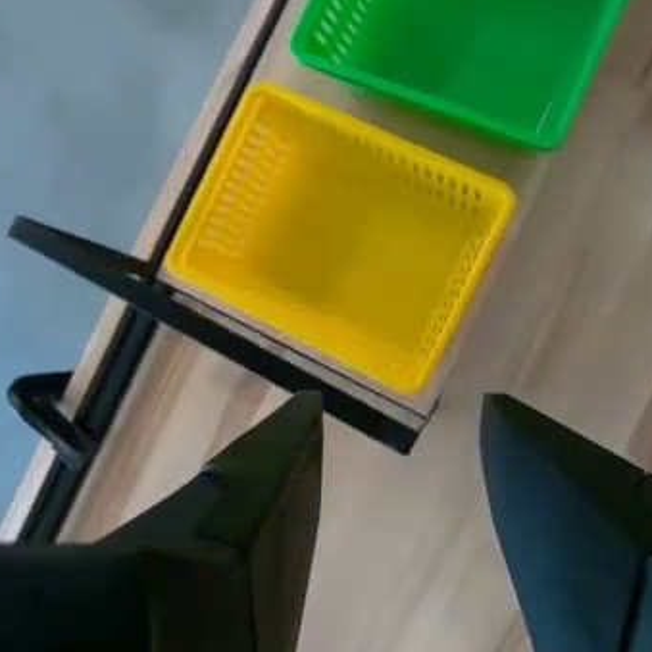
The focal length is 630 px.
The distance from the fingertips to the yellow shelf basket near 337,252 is 30.3 centimeters.
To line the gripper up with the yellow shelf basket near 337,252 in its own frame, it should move 2.4 centimeters to the left and 4.5 centimeters down.
